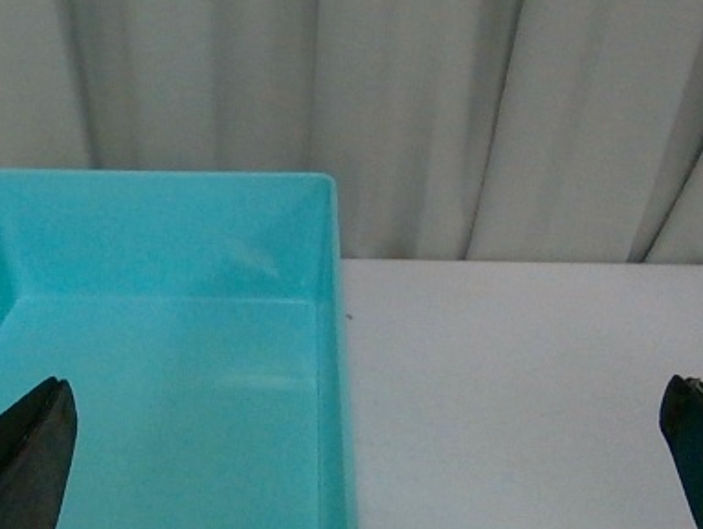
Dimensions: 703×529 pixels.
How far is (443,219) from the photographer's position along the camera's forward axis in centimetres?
57.7

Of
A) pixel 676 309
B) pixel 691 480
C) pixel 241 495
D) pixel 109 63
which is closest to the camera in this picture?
pixel 691 480

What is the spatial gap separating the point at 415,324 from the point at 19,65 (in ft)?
1.067

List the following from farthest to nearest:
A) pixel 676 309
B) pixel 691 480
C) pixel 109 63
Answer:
pixel 676 309
pixel 109 63
pixel 691 480

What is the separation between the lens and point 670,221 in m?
0.589

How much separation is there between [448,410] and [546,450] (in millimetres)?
61

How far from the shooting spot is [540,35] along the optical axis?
0.475 metres

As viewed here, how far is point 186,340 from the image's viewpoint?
19.35 inches

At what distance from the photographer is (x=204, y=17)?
458 mm

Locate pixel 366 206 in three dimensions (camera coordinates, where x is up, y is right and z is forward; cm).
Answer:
(4.5, 1.0, 56.6)

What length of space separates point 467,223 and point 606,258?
121mm

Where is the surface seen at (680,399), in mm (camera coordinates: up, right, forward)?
(-18, 44, 102)

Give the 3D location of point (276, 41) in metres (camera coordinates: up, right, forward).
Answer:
(0.149, -0.050, 0.481)

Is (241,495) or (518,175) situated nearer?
(241,495)

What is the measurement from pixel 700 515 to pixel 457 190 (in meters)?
0.472

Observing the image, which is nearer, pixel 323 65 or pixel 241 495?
pixel 241 495

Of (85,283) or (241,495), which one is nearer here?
(241,495)

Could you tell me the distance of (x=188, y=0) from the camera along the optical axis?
451 mm

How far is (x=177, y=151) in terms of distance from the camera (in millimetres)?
518

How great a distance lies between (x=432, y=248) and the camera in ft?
1.954

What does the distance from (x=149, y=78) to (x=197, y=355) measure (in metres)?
0.189

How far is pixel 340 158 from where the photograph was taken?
1.755 ft

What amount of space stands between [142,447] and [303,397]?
10.1 cm
